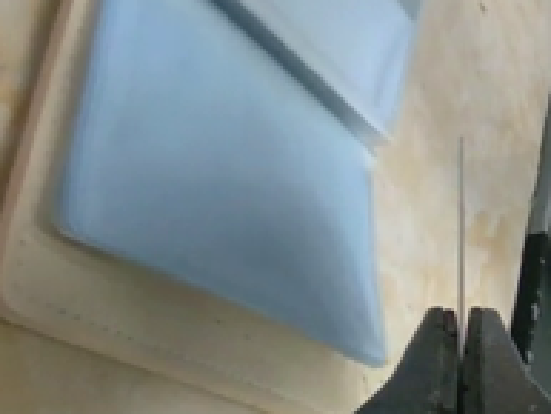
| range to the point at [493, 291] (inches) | 12.6 |
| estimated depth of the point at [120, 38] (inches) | 6.1 |
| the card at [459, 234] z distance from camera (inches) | 11.8 |
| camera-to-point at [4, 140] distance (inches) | 5.7 |
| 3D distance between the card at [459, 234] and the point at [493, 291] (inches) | 1.4 |
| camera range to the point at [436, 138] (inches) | 11.6 |
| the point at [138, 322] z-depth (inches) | 6.3 |
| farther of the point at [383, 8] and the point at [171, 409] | point at [383, 8] |
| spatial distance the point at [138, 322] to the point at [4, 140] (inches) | 1.5 |
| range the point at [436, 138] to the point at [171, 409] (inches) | 6.4 |
